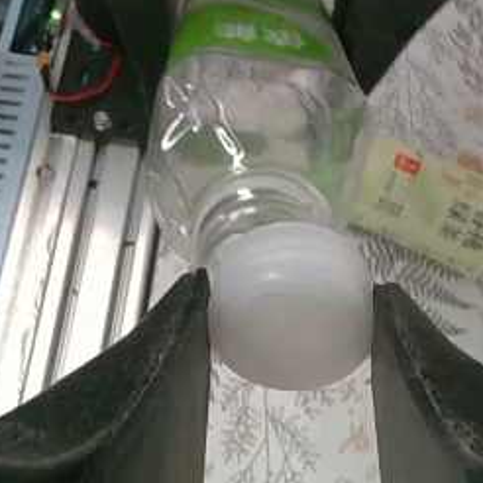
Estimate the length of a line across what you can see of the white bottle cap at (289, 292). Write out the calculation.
True size ~ 3.2 cm
Endpoints: (289, 222), (289, 389)
Apparent size = 389 - 222 = 167 px
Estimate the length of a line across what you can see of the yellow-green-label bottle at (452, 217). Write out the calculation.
True size ~ 6.1 cm
Endpoints: (435, 260), (472, 171)
Apparent size = sqrt((472 - 435)**2 + (260 - 171)**2) = 96 px
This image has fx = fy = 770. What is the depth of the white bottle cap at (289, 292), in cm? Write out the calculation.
Distance from the camera = focal length * true size / apparent size = 770 * 3.2 / 167 = 14.8 cm
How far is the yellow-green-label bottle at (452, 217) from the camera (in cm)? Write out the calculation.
Distance from the camera = focal length * true size / apparent size = 770 * 6.1 / 96 = 48.9 cm
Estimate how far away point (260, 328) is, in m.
0.140
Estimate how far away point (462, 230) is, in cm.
47.8
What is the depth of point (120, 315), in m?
0.479
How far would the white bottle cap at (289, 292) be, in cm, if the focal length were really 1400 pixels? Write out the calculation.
Distance from the camera = focal length * true size / apparent size = 1400 * 3.2 / 167 = 26.8 cm
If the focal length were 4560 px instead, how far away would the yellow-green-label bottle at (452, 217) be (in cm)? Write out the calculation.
Distance from the camera = focal length * true size / apparent size = 4560 * 6.1 / 96 = 289.8 cm
